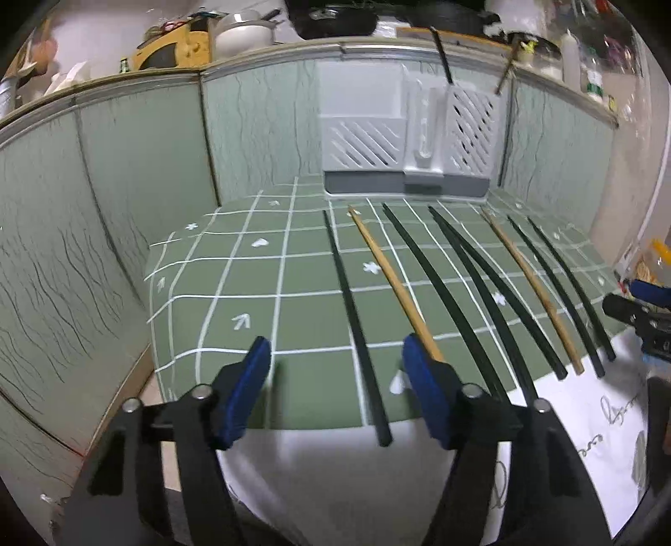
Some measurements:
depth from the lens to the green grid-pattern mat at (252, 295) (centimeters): 18.6
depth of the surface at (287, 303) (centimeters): 18.0
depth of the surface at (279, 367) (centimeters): 13.9
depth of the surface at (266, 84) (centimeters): 55.0
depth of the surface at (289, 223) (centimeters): 27.5
